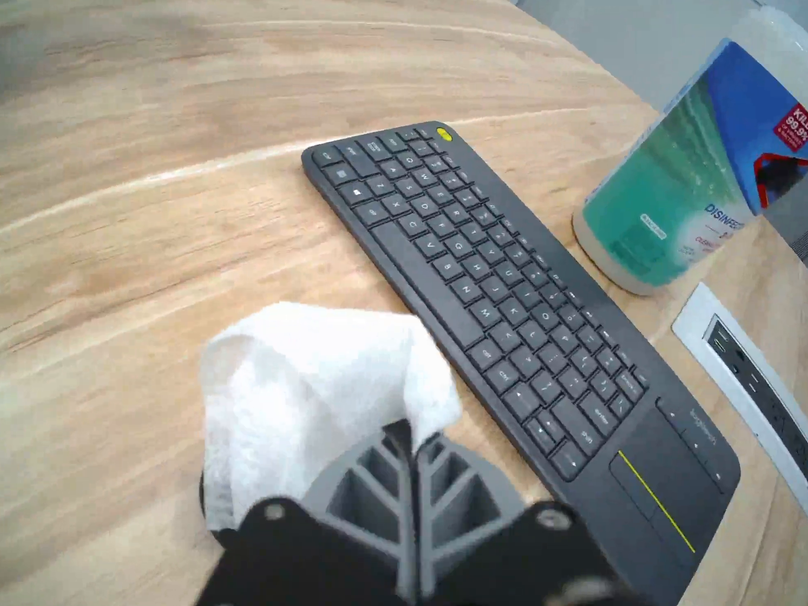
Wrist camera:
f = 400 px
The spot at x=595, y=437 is 1.6 cm above the tabletop.
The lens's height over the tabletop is 17.9 cm.
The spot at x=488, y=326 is 1.6 cm above the tabletop.
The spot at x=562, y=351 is 1.8 cm above the tabletop.
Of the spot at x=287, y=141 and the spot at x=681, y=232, the spot at x=287, y=141 is lower.
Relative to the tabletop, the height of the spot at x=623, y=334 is 2.1 cm.
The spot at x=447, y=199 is 2.0 cm above the tabletop.
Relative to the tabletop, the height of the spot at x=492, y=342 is 1.6 cm.
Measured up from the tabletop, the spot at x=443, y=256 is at 1.7 cm.
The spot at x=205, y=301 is 0.0 cm above the tabletop.
